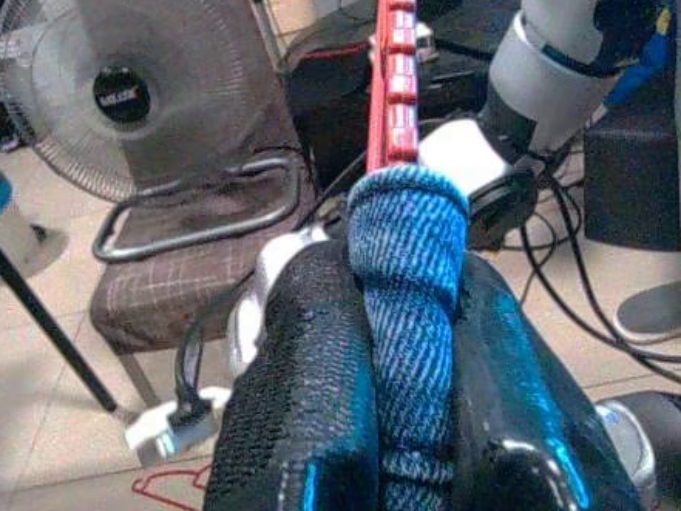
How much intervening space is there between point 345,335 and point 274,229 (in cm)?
103.6

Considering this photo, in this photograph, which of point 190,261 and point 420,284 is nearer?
point 420,284

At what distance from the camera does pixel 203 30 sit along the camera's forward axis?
93.1cm

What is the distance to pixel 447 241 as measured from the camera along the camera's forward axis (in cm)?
7.6

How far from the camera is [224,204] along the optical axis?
1190 millimetres

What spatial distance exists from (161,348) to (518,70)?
3.163 ft

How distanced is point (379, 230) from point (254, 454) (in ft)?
0.097

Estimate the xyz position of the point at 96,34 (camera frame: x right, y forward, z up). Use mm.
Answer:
(-378, 944, 341)

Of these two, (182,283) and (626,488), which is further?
(182,283)

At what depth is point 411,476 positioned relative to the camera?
0.221ft

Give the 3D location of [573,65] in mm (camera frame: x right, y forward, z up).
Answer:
(115, 305, 94)

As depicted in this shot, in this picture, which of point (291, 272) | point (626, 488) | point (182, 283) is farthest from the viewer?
point (182, 283)

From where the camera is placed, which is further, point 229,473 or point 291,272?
point 291,272

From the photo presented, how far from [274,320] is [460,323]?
23 mm

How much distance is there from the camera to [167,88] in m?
0.983

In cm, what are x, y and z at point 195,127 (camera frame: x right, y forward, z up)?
(-24.3, 103.7, 21.5)

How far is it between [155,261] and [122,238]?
0.110 meters

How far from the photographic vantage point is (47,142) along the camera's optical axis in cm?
106.3

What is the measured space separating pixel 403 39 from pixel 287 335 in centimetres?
6.0

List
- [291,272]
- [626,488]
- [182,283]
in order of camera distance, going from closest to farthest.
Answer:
1. [626,488]
2. [291,272]
3. [182,283]

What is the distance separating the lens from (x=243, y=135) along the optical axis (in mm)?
1071

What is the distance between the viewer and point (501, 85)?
1.110 feet

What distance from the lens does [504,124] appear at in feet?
1.141
